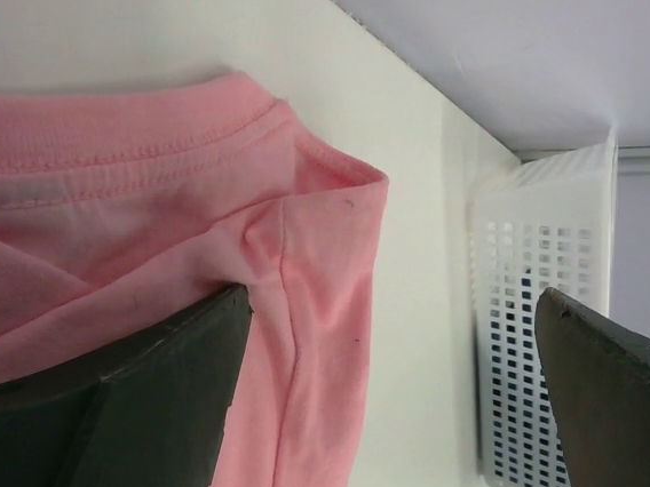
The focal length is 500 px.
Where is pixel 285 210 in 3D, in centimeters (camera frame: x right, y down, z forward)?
(-1.2, -1.0, 15.8)

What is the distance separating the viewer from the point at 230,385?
5.47 inches

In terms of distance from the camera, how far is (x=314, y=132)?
0.189 meters

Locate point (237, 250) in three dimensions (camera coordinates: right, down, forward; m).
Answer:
(-0.025, 0.002, 0.146)

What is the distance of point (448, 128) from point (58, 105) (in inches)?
10.12

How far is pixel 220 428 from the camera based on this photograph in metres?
0.131

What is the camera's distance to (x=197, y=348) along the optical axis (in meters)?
0.117

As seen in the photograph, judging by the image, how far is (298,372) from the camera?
17.1 cm

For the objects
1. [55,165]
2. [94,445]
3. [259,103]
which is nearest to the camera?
[94,445]

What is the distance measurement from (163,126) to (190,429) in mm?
73

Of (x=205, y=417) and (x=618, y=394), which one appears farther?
(x=205, y=417)

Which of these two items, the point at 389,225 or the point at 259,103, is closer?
the point at 259,103

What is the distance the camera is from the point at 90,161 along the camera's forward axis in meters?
0.117

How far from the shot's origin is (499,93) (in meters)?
0.365

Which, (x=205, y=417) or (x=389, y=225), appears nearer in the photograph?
(x=205, y=417)

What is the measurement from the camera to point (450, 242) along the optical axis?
13.34 inches

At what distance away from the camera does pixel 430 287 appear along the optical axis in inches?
12.09

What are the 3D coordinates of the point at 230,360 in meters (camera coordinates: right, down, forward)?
(-0.025, 0.032, 0.139)

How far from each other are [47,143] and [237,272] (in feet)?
0.188

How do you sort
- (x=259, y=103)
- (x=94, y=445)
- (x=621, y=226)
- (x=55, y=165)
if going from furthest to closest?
1. (x=621, y=226)
2. (x=259, y=103)
3. (x=55, y=165)
4. (x=94, y=445)

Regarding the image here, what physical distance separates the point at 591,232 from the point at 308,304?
23.5cm

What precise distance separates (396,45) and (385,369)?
0.178 metres

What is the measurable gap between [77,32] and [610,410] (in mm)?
135
